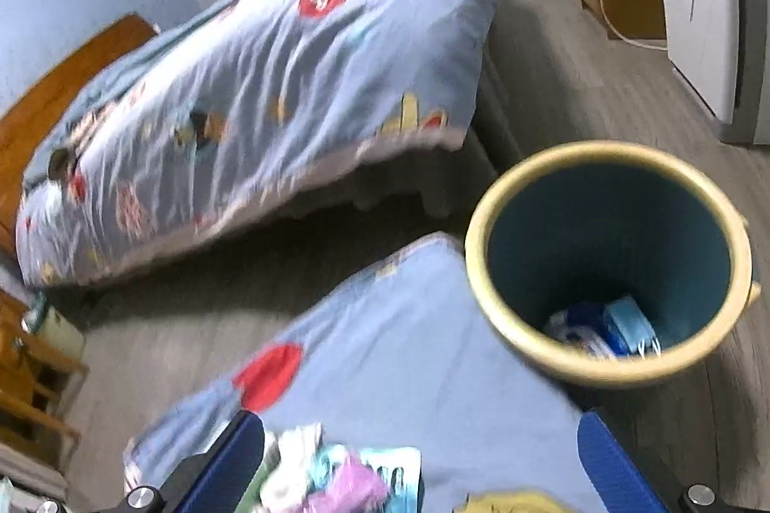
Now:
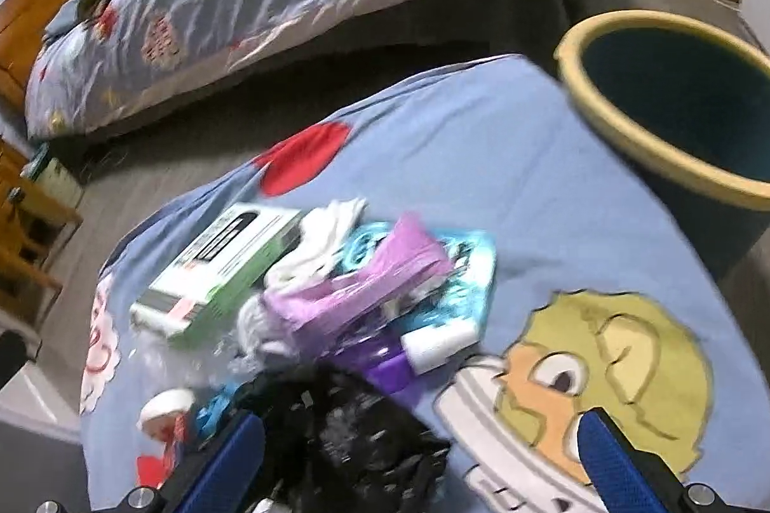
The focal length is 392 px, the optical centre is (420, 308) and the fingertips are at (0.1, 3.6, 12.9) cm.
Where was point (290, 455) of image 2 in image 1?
out of view
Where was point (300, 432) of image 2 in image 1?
out of view
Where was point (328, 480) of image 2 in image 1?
out of view
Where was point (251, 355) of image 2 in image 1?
out of view
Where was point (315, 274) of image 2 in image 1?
[295, 492]
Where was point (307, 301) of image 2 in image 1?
out of view
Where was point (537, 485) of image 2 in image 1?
out of view
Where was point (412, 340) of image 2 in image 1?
out of view
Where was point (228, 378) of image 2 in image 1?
out of view
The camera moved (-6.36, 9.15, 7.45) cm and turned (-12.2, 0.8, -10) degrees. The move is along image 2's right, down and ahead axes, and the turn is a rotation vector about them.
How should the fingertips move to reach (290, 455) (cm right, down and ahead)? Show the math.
Same point in image 1: out of view, so can't triangulate
Depth ~ 15.1 cm
Right of the camera ~ -5.5 cm
Down from the camera ~ 6.2 cm
Offset = (right, down, depth) - fingertips = (-5.5, 6.2, 15.1) - (0.1, 3.6, 12.9) = (-5.6, 2.6, 2.2) cm
Between the fingers? no
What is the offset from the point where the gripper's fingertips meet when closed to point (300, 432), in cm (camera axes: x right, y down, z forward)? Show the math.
Same point in image 1: out of view, so can't triangulate
Depth ~ 15.5 cm
Right of the camera ~ -5.1 cm
Down from the camera ~ 5.2 cm
Offset = (right, down, depth) - fingertips = (-5.1, 5.2, 15.5) - (0.1, 3.6, 12.9) = (-5.2, 1.6, 2.6) cm
Between the fingers? no
